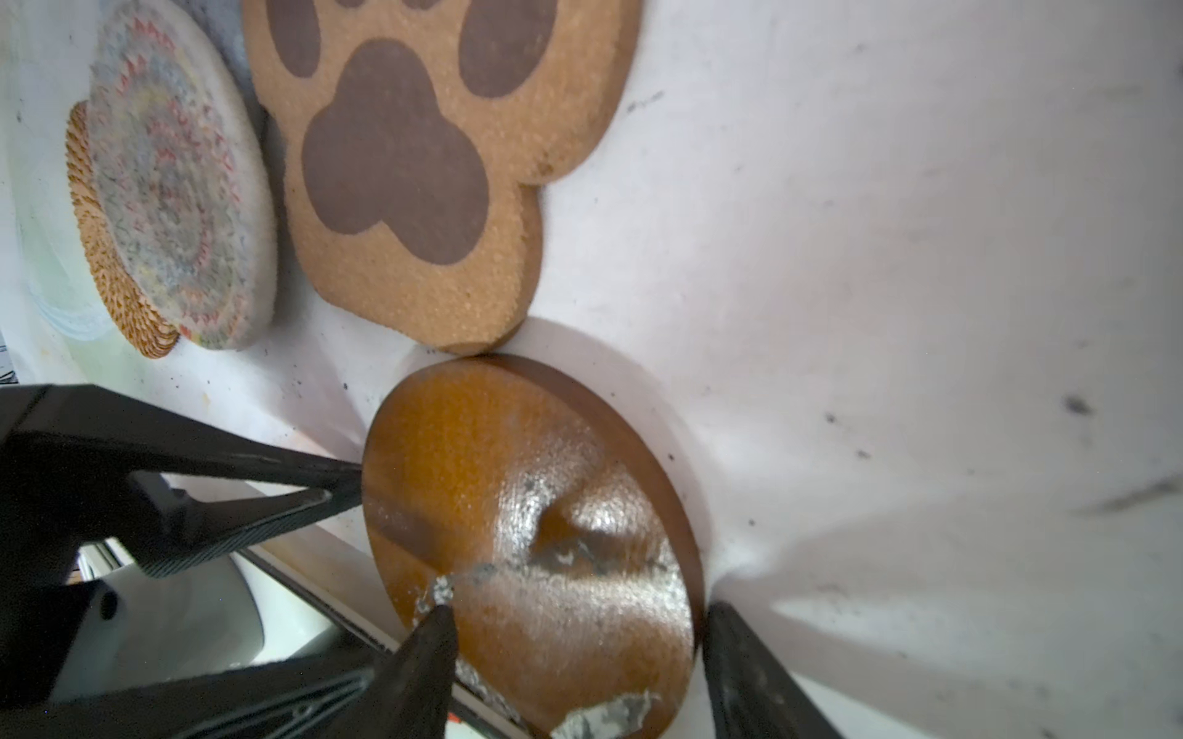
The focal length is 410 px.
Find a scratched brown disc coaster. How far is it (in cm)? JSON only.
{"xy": [527, 521], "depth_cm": 10.3}
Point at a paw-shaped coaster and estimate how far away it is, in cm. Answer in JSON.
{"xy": [437, 106], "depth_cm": 9.2}
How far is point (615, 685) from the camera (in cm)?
10.2
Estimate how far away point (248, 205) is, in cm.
12.2
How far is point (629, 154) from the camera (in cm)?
8.0
